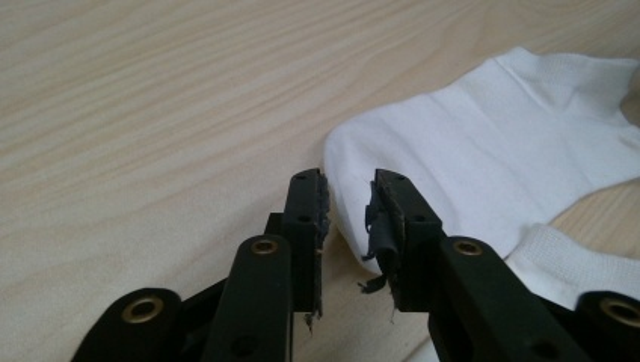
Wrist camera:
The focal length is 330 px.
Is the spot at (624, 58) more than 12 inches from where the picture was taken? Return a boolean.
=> false
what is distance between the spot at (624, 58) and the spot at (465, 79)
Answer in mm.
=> 126 millimetres
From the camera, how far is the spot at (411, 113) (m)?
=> Somewhere near 0.155 metres.
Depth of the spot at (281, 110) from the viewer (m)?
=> Approximately 0.149 metres.
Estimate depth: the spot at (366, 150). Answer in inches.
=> Somewhere near 5.1 inches.
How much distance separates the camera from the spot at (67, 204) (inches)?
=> 4.5 inches or so.
